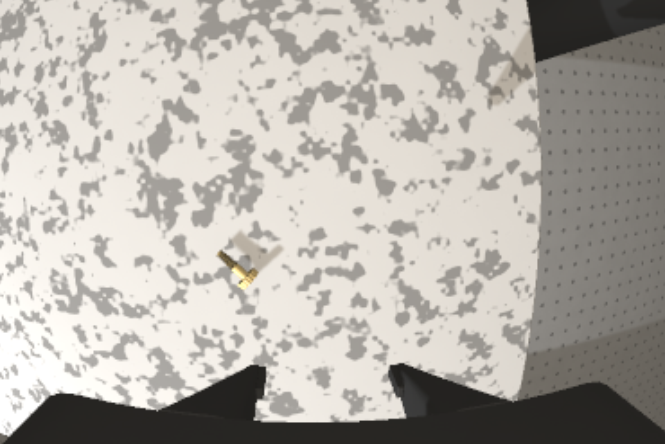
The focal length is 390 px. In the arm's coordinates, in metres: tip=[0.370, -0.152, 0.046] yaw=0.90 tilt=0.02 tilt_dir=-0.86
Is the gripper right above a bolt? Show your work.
Bolt: at (239, 270)
Going straight down, the gripper lands at: (319, 294)
Error right in the image ≈ -0.040 m
Error up in the image ≈ 0.015 m
Image right, in the arm's axes = (cos(yaw), sin(yaw)) = (cos(0.90), sin(0.90)) = (0.622, 0.783)
Image up, in the arm's axes = (-sin(yaw), cos(yaw)) = (-0.783, 0.622)
Move = error right * image right + error up * image up = -0.040 * (0.622, 0.783) + 0.015 * (-0.783, 0.622) = (-0.037, -0.022) m
Goal = tip + move = (0.370, -0.152) + (-0.037, -0.022) = (0.333, -0.174) m
Distance to move = sqrt((-0.037)^2 + (-0.022)^2) = 0.043 m
Lined up (within 0.02 m)? 0.043 >= 0.02, so no
